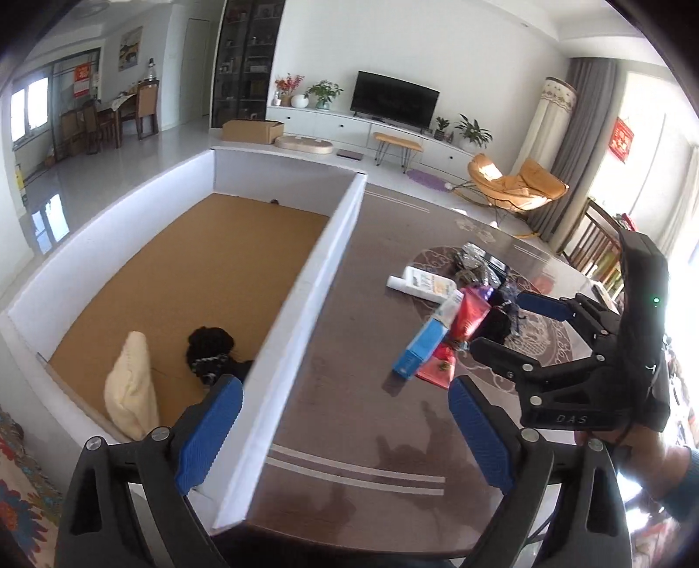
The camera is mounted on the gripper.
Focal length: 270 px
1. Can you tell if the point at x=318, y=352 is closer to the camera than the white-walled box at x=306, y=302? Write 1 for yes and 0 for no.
0
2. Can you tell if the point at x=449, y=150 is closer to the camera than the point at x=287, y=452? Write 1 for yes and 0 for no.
0
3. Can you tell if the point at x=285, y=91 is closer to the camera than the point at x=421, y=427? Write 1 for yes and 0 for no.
0
